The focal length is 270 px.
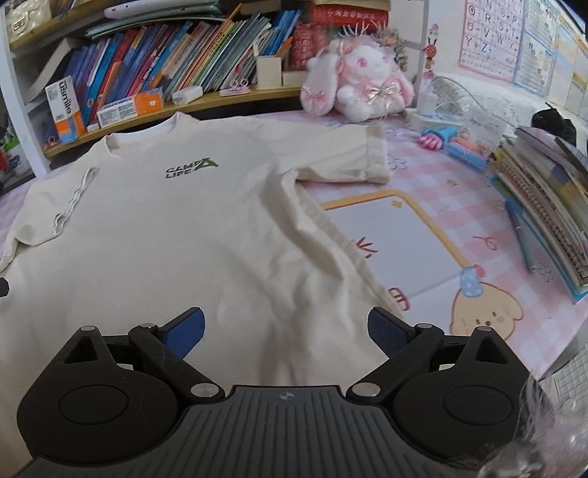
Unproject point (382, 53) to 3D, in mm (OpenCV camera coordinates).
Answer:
(193, -375, 418)

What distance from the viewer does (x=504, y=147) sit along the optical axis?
1.101 ft

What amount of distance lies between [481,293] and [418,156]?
0.868ft

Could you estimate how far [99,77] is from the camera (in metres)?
0.412

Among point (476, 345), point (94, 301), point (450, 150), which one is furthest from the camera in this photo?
point (450, 150)

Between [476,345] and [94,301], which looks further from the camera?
[94,301]

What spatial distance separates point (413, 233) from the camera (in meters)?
0.273

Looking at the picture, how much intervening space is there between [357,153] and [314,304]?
0.852 ft

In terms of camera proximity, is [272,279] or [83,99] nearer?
[272,279]

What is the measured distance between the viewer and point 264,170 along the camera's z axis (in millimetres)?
355

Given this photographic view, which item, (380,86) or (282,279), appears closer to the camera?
(282,279)

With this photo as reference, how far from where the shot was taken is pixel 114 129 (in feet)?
1.490

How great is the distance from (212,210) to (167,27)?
0.442 m

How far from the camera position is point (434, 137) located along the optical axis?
1.357 feet

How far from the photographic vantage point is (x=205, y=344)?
193mm

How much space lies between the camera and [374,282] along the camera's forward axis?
0.737ft

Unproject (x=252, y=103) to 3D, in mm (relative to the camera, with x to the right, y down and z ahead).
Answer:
(-69, -300, 527)

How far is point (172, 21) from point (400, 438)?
649mm

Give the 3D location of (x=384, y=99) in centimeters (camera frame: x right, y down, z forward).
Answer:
(19.6, -28.2, 45.6)

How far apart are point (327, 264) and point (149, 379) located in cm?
19.7

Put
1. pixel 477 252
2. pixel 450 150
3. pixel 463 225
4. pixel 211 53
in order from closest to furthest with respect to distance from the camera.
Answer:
pixel 477 252
pixel 463 225
pixel 450 150
pixel 211 53

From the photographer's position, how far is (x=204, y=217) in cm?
29.1

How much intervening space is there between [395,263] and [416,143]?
30.3cm
